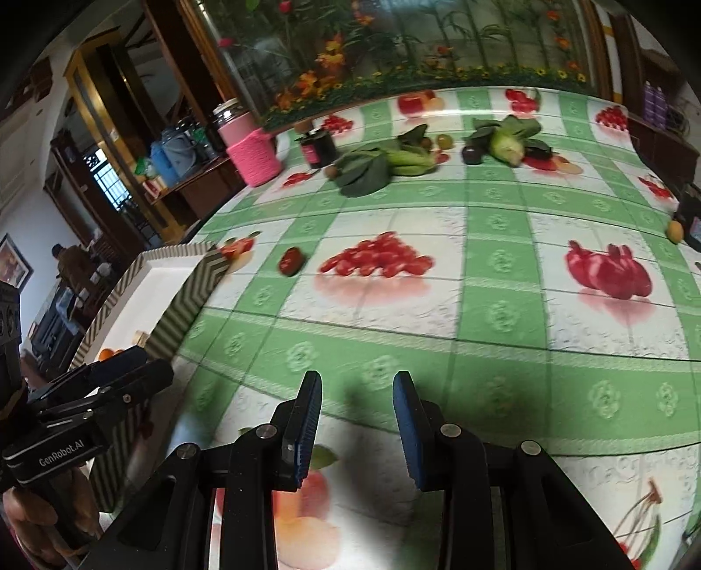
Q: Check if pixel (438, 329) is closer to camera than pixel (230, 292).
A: yes
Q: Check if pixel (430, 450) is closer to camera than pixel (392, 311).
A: yes
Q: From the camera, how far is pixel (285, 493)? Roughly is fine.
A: 12 centimetres
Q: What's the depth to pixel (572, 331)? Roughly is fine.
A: 12 centimetres
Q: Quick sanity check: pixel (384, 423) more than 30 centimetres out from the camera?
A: no
